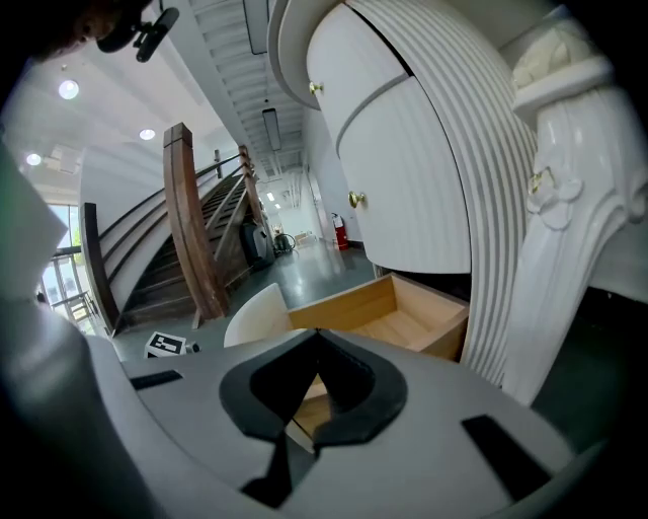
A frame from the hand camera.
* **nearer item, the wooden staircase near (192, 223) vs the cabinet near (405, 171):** the cabinet
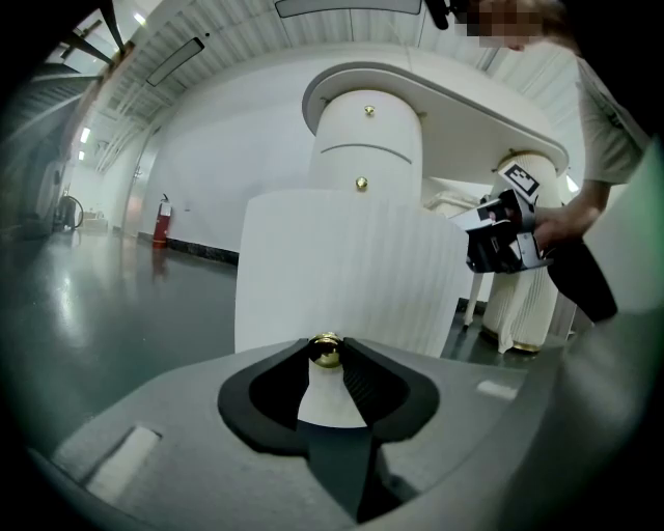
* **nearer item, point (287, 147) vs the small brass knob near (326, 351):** the small brass knob near (326, 351)
